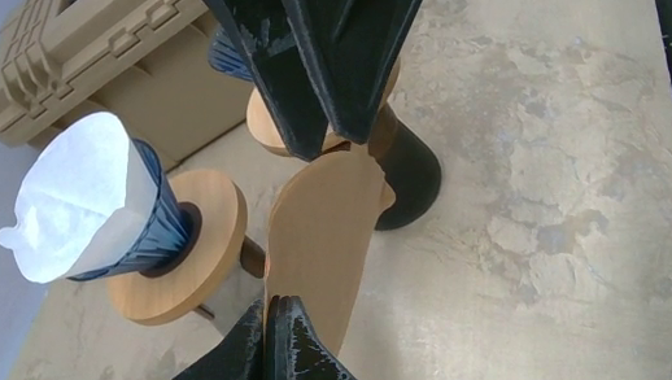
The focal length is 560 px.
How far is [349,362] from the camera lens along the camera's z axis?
42.3 cm

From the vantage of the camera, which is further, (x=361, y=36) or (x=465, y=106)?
(x=465, y=106)

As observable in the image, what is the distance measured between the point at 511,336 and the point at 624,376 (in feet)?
0.230

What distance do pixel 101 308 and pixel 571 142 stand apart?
0.511 meters

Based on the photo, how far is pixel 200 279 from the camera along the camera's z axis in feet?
1.135

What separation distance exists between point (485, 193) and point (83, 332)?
1.517 ft

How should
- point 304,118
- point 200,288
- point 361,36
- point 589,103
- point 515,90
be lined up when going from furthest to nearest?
1. point 515,90
2. point 589,103
3. point 200,288
4. point 304,118
5. point 361,36

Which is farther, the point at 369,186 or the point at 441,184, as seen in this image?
the point at 441,184

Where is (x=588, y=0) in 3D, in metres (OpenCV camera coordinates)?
(0.227, -0.170, 0.520)

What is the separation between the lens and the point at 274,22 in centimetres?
23.2

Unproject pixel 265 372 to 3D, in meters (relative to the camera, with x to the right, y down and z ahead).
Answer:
(-0.013, 0.033, 0.100)

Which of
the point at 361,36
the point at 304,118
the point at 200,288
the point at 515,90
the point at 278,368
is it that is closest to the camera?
the point at 278,368

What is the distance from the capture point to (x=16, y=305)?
2.233 feet

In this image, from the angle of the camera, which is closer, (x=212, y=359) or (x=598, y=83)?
(x=212, y=359)

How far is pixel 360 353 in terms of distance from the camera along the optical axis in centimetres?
42.3

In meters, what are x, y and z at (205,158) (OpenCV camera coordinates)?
(-0.162, -0.038, 0.683)

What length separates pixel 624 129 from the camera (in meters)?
0.426

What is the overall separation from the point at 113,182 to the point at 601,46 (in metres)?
0.406

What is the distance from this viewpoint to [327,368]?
94 mm

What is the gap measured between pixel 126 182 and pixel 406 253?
242 mm

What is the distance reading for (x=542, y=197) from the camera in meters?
0.426

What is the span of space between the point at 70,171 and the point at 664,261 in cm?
37.4

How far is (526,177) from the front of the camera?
44.4cm
